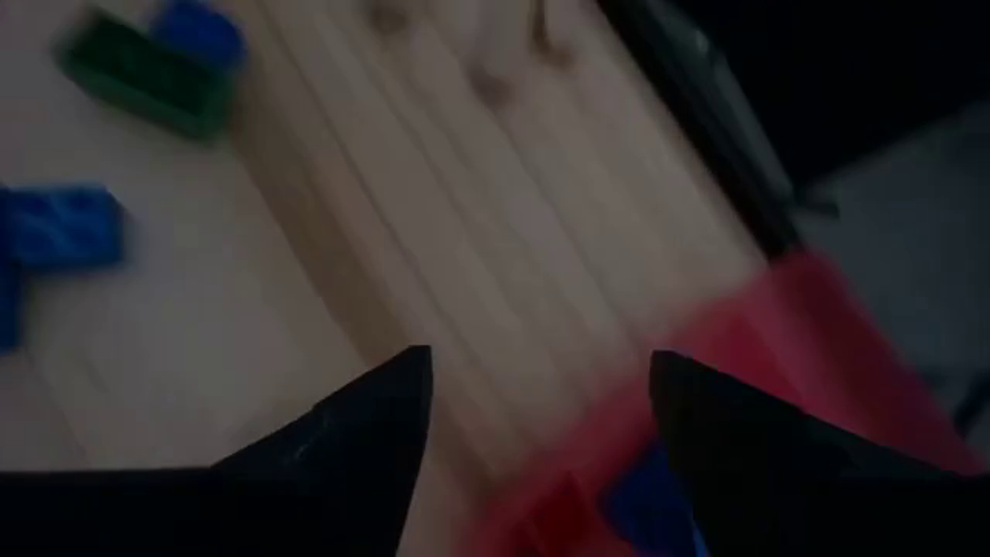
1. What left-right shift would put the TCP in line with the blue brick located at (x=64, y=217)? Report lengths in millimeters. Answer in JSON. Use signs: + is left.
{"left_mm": 194}
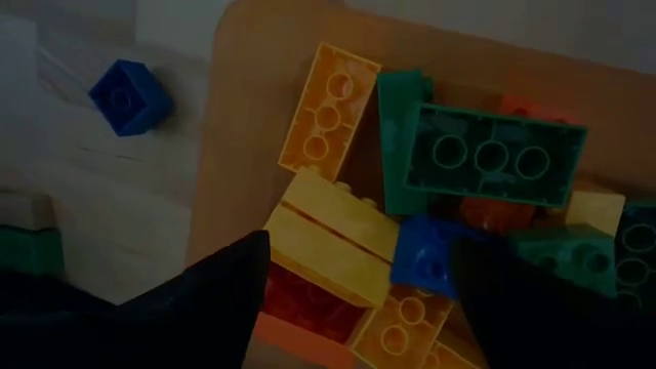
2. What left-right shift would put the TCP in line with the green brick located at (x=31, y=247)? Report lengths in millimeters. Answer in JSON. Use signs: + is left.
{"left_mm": 237}
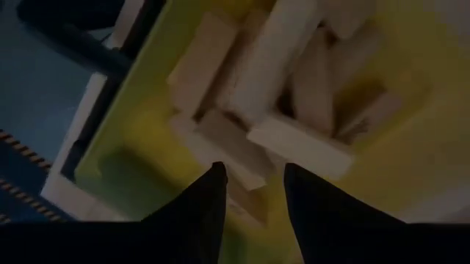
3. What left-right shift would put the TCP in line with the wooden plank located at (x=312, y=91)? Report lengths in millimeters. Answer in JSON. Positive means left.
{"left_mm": -40}
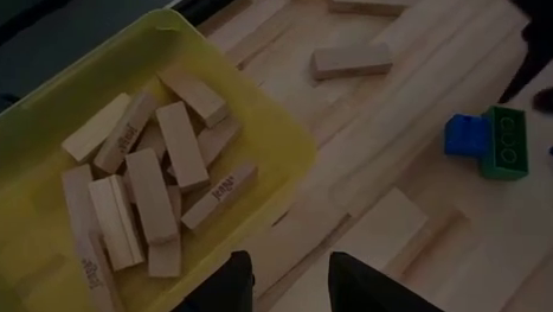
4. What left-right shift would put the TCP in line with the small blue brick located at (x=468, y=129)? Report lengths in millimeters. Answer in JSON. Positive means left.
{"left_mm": -179}
